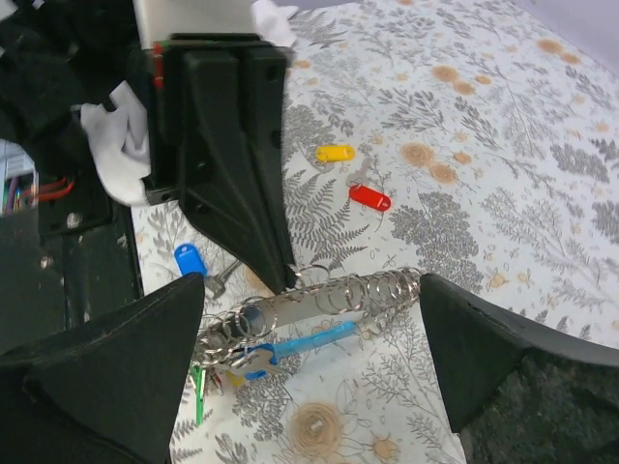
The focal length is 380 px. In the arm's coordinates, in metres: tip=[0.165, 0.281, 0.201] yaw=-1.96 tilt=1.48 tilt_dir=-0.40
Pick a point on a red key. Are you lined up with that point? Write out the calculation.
Red key: at (370, 197)
Spot straight below the gripper: (307, 393)
Error right in the image ~ 0.068 m
Error up in the image ~ 0.201 m
Image right, in the arm's axes = (cos(yaw), sin(yaw)) = (cos(-1.96), sin(-1.96)) = (-0.379, -0.925)
Image up, in the arm's axes = (-sin(yaw), cos(yaw)) = (0.925, -0.379)
Move = error right * image right + error up * image up = 0.068 * (-0.379, -0.925) + 0.201 * (0.925, -0.379) = (0.160, -0.139) m
Target = tip + move = (0.165, 0.281) + (0.160, -0.139) = (0.325, 0.142) m
Distance to move = sqrt(0.160**2 + (-0.139)**2) = 0.212 m
Lined up (within 0.02 m)? 0.212 >= 0.02, so no
